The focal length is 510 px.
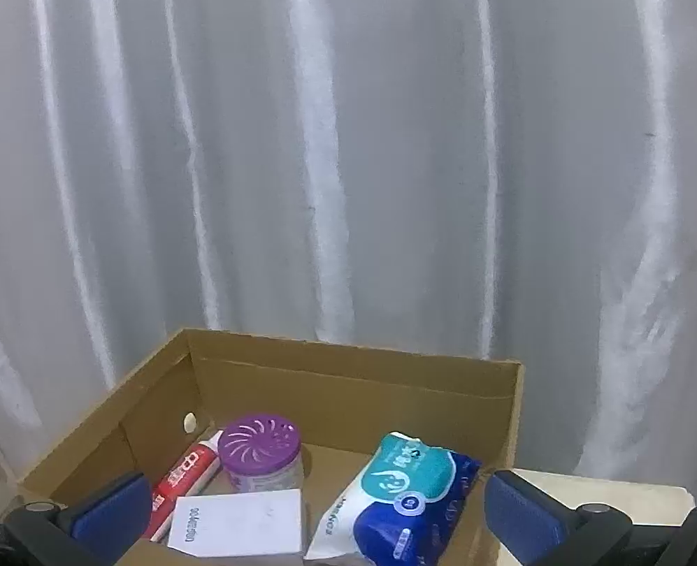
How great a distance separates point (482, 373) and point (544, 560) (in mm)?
334

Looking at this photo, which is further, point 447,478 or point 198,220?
point 198,220

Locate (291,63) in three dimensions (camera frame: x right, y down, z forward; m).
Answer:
(-0.052, -0.216, 0.477)

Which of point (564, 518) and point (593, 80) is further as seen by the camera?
point (593, 80)

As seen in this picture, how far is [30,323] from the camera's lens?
0.705 meters

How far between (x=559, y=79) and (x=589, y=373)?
10.83 inches

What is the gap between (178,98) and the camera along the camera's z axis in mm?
556

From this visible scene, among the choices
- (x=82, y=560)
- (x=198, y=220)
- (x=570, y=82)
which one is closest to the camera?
(x=82, y=560)

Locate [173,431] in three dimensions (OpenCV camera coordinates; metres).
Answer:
(-0.163, 0.137, 0.452)

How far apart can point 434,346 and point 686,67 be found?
14.72 inches

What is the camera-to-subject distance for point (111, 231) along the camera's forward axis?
24.16 inches

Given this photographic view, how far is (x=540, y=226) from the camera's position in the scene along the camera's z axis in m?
0.454

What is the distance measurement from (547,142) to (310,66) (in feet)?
0.752

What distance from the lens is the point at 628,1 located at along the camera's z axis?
0.346 metres

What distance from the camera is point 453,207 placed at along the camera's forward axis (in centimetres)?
48.3

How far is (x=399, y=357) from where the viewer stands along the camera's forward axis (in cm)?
41.7

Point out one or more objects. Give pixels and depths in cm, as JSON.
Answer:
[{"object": "grey-white curtain", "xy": [324, 119], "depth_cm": 48.8}, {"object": "purple-lidded jar", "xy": [263, 450], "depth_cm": 39.1}, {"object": "white box", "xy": [247, 532], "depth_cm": 32.1}, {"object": "red toothpaste tube", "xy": [183, 479], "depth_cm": 39.5}, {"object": "blue-and-teal wipes pack", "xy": [397, 506], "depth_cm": 30.4}, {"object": "open cardboard box", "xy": [359, 374], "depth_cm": 43.5}]

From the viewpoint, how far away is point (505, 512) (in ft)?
0.349
